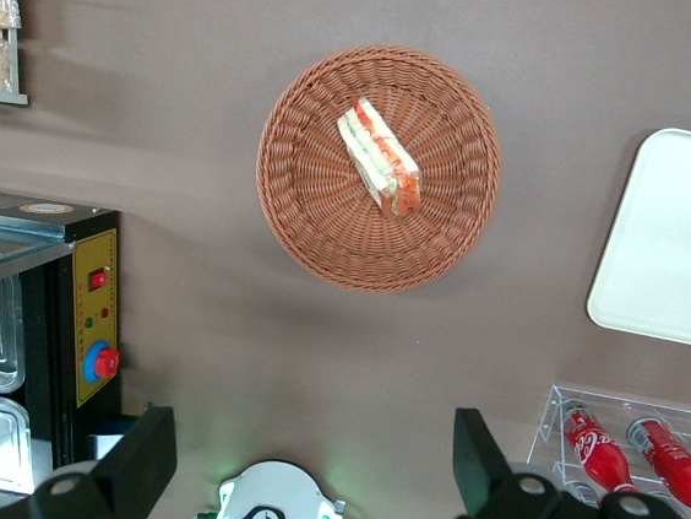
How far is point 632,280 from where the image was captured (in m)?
0.626

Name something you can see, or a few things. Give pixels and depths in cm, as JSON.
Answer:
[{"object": "basket", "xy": [314, 207], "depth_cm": 63.2}, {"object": "sandwich", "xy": [379, 157], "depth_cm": 51.6}, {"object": "tray", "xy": [680, 258], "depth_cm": 61.2}]

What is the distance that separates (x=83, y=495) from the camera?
103 millimetres

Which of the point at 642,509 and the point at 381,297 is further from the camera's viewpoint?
the point at 381,297

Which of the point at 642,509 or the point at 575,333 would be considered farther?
the point at 575,333

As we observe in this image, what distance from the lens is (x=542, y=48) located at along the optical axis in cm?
57.0

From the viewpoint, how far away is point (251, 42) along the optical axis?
603 mm

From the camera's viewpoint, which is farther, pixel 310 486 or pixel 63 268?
pixel 310 486

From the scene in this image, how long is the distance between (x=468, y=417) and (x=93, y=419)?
0.699 m

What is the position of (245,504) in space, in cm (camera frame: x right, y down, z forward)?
(-14.3, 35.2, 67.9)

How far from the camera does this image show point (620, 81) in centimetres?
57.0

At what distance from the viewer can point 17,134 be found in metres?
0.664

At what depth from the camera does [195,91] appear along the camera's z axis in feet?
2.051

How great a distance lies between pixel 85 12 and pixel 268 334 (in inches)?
19.24

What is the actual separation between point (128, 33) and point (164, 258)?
0.299 metres

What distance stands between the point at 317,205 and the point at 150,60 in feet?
0.943

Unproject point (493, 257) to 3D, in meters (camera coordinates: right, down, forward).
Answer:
(0.200, -0.003, 0.639)

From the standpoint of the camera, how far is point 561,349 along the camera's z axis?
662 mm
